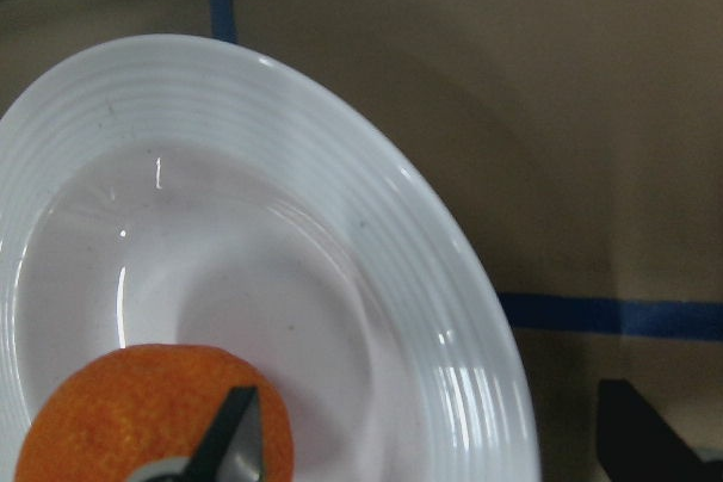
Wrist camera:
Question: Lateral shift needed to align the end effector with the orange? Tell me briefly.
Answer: 0.076 m left to line up with the orange.

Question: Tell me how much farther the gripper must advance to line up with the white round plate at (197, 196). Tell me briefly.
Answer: Around 0.021 m forward.

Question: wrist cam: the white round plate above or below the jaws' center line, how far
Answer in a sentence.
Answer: Moving 0.056 m up aligns it.

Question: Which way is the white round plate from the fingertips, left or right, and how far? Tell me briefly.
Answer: 0.071 m left, roughly.

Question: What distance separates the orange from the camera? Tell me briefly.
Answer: 0.145 m.

